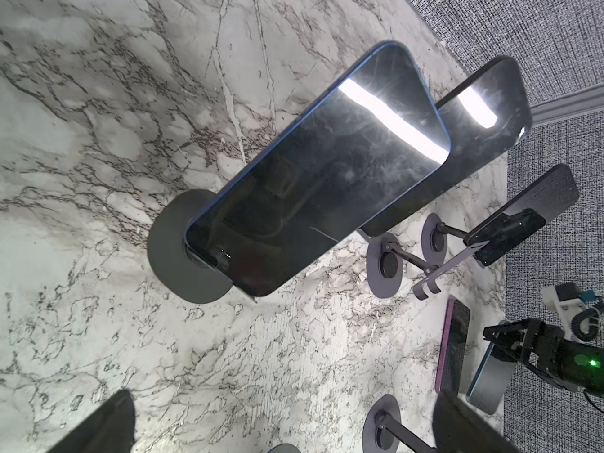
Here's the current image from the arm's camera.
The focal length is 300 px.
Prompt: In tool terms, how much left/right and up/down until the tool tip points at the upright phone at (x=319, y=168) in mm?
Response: 21 to the right / 46 up

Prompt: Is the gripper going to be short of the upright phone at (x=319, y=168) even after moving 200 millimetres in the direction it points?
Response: Nope.

